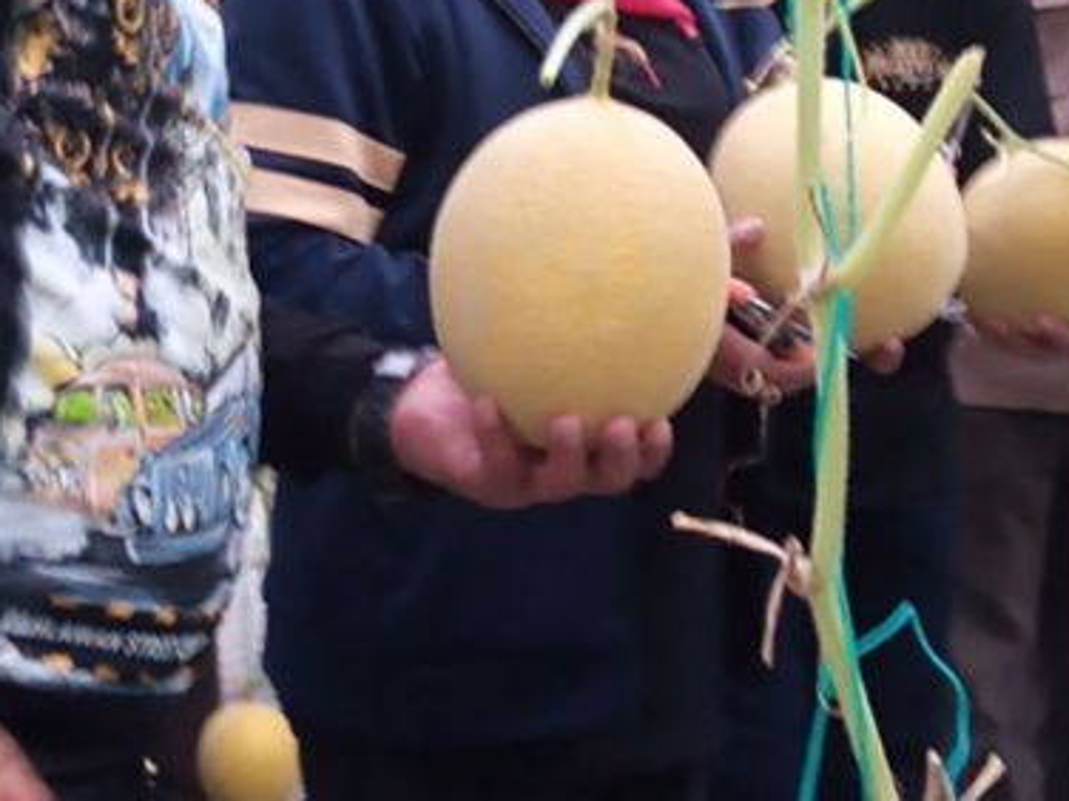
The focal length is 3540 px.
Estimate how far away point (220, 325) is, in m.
1.98
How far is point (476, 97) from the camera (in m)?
2.39
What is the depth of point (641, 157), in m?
2.11
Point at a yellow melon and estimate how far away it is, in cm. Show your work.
Location: (581, 268)
Edge pixels: (538, 441), (592, 100)
Size in the image = √((592 - 538)² + (441 - 100)²) = 345 px
Real size ≈ 20.6 cm
Distance = focal length · real size / size in the image = 3540 · 20.6 / 345 = 211.4 cm
